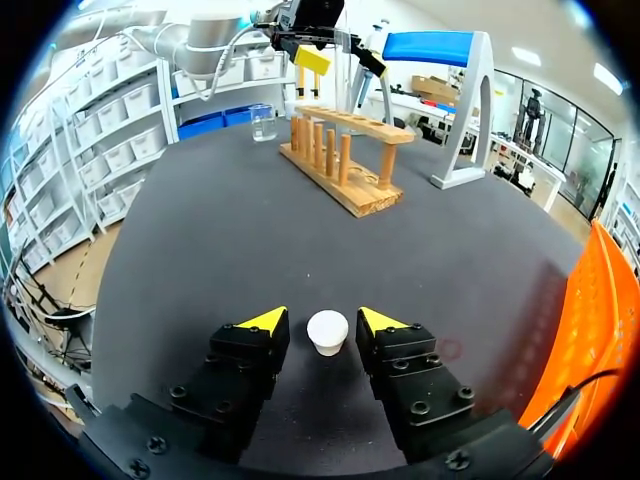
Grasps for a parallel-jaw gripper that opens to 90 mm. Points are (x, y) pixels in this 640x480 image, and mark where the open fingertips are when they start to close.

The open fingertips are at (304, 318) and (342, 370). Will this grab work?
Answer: Yes

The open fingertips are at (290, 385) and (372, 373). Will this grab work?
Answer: No

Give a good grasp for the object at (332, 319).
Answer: [[292, 342], [361, 338]]

